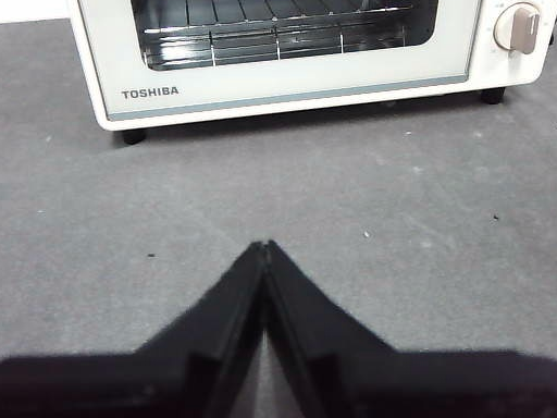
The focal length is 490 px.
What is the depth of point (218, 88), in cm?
37.8
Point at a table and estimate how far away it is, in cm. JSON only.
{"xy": [15, 211], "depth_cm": 34.0}
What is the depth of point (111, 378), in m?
0.054
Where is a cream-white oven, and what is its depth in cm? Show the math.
Pixel: (309, 82)
Edge pixels: (71, 20), (555, 20)
Apparent span = 555 - 71 = 484 px
Actual span: about 35.4 cm
Depth = focal length * actual span / apparent span = 490 * 35.4 / 484 = 35.8 cm
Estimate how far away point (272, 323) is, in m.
0.107
